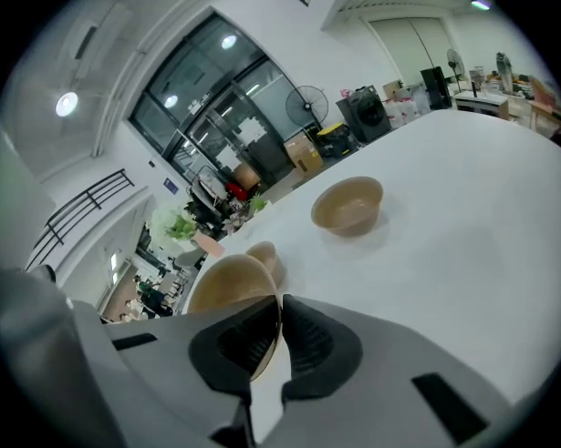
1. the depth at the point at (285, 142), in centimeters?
Estimated at 323.0 centimeters.
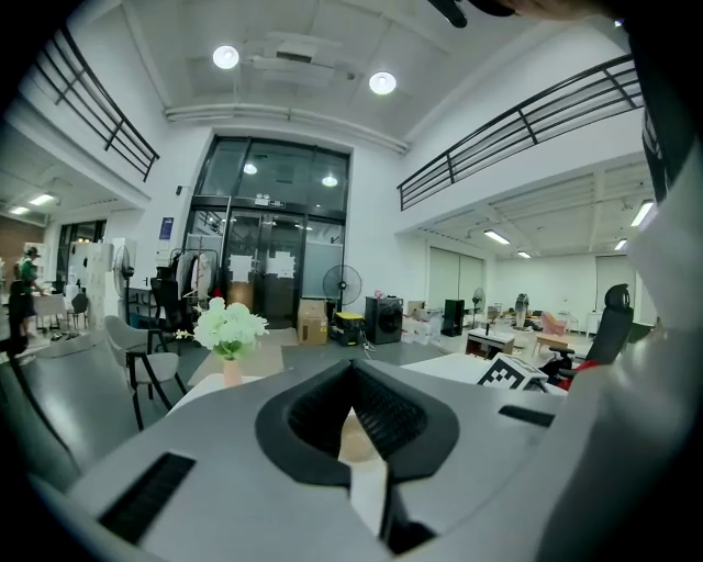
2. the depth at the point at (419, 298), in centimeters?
Estimated at 463.4 centimeters.
